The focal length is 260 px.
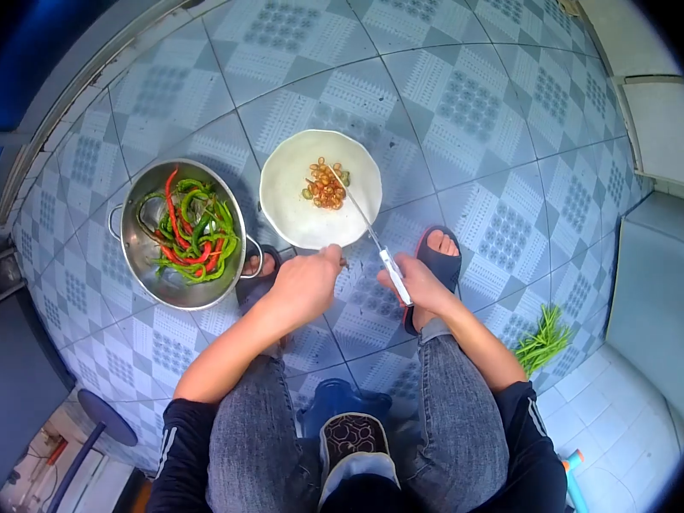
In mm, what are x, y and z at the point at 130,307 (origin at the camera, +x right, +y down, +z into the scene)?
(-579, 138, 542)

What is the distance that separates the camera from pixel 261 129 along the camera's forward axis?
17.64 inches

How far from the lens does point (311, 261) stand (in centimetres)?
32.6

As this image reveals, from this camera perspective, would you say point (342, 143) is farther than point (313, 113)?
No

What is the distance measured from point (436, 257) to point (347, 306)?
21.2 centimetres

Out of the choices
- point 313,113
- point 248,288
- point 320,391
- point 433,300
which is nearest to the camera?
point 433,300

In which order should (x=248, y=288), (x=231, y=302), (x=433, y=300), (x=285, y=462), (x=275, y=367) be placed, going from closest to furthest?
(x=285, y=462) < (x=433, y=300) < (x=275, y=367) < (x=248, y=288) < (x=231, y=302)

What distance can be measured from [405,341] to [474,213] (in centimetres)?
33.5

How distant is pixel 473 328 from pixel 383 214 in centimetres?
27.3

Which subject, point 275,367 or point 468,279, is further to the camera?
point 468,279

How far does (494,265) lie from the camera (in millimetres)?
549

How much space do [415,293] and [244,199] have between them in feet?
1.182

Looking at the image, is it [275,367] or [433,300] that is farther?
[275,367]

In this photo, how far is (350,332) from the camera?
577mm

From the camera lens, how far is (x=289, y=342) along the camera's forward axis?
576 millimetres

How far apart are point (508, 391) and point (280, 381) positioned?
0.335 metres

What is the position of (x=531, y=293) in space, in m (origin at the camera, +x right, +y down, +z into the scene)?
(0.525, 0.096, 0.583)

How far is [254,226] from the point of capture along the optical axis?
50.1cm

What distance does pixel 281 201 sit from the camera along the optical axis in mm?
449

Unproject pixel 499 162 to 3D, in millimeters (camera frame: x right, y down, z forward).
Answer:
(353, -210, 485)

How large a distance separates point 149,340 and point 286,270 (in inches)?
22.72

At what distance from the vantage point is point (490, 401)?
0.259 meters

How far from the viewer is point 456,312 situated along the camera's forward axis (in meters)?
0.339
